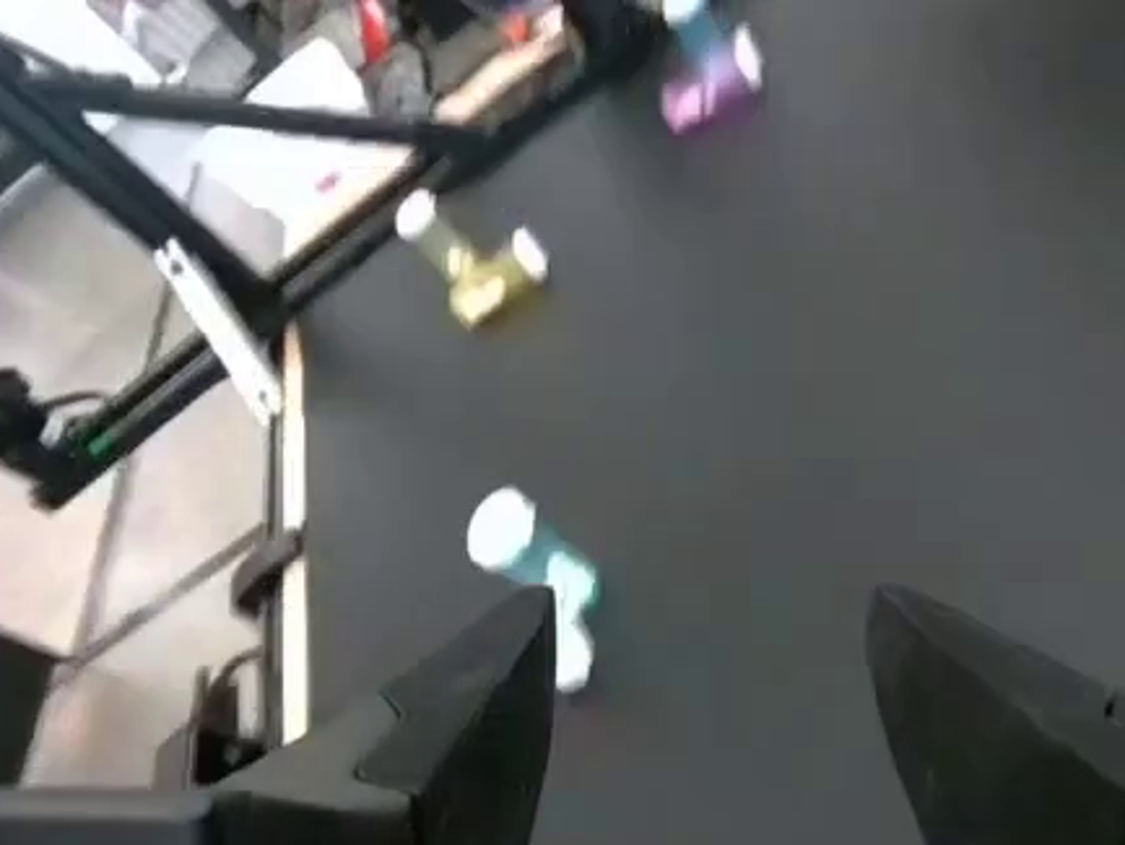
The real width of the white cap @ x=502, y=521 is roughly 0.03 m.
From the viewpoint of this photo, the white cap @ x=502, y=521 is 0.33 m away.
